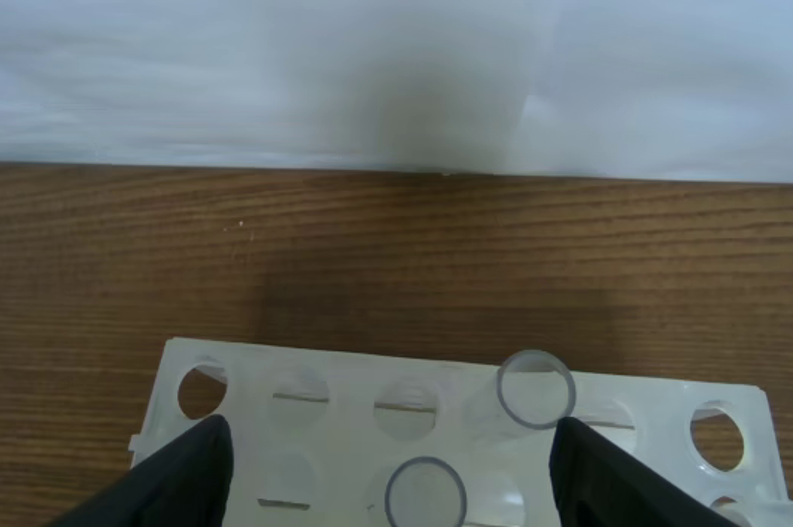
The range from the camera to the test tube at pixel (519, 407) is 14 cm.
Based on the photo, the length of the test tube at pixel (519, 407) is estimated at 3 cm.
